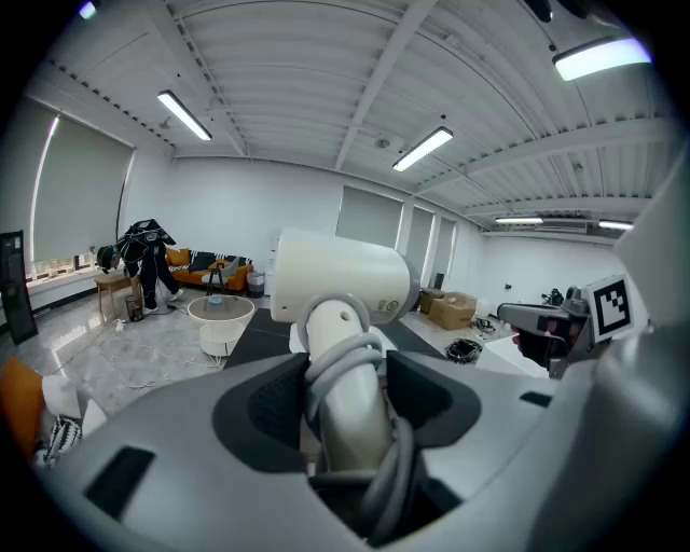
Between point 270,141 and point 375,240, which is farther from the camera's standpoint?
point 375,240

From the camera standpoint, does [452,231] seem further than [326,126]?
Yes

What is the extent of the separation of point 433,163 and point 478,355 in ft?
10.023

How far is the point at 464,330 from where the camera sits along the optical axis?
2.688 metres

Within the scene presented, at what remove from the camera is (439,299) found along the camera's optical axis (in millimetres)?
3041

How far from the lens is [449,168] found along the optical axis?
7.378 feet

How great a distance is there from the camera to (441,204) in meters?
3.518

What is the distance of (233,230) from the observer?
269.7 cm

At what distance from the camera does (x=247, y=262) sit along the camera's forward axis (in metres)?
2.820

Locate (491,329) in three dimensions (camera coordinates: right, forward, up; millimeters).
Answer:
(3101, 2711, -1157)

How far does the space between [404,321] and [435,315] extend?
702 millimetres

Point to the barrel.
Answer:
(340,286)

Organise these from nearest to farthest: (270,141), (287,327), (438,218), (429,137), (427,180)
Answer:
(287,327)
(429,137)
(270,141)
(427,180)
(438,218)

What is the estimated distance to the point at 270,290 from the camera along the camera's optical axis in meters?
2.814

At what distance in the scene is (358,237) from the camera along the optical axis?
3471 mm

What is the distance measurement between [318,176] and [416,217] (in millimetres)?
2500

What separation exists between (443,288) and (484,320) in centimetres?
149.4

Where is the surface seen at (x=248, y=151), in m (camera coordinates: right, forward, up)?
(-1.797, 2.283, 2.284)
